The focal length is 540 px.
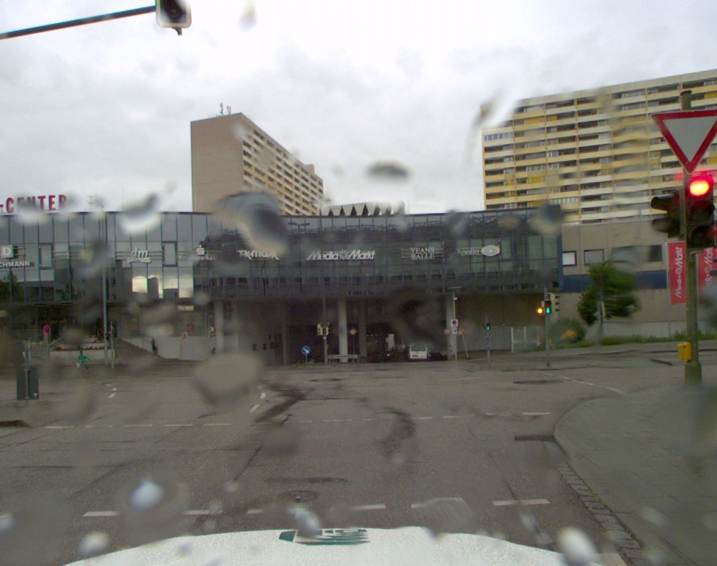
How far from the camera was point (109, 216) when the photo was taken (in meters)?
41.8

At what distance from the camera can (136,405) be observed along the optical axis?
40.2ft

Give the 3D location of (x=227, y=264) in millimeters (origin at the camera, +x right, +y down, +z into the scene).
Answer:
(-11003, -1444, 44182)

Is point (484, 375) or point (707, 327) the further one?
point (707, 327)

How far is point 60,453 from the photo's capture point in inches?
265

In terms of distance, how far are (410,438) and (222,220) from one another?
39384 millimetres

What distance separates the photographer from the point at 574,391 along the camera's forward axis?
1293 cm

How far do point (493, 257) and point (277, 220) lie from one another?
19.0 metres

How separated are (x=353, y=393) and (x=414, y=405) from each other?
3.08 meters

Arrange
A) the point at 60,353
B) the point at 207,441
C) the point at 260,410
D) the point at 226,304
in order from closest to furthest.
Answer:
the point at 207,441 < the point at 260,410 < the point at 60,353 < the point at 226,304

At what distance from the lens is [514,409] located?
33.1 ft

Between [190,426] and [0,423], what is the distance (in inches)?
134

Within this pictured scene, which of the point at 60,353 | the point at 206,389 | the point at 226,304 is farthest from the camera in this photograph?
the point at 226,304

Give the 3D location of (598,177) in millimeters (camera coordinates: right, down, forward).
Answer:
(2931, -1264, 7031)

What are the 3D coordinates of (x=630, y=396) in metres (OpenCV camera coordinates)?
(5.59, 2.33, 11.52)

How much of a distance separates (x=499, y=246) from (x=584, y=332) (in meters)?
10.0

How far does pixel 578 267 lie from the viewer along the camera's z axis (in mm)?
53704

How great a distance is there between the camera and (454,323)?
45.7 m

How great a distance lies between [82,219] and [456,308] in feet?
116

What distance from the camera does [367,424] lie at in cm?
879

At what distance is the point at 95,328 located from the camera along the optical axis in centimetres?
4711

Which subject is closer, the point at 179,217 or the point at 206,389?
the point at 206,389

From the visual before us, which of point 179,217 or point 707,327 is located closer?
point 179,217
